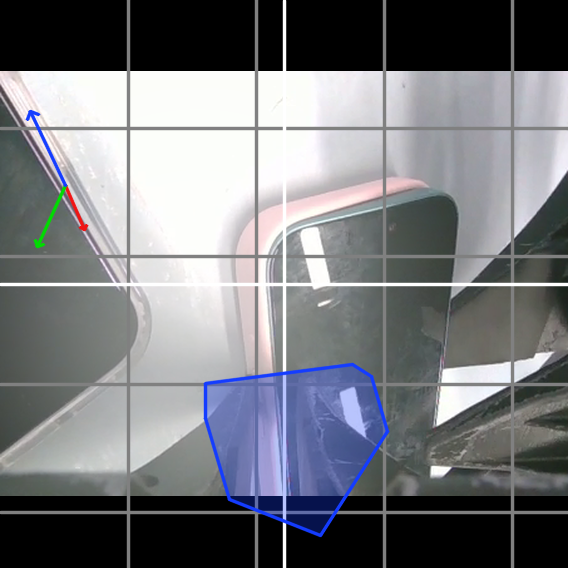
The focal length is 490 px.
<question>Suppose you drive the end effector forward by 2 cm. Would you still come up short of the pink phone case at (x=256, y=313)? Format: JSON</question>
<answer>{"answer": false}</answer>
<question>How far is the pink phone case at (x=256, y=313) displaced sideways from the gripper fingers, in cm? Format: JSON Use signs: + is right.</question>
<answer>{"right_cm": -0.5}</answer>
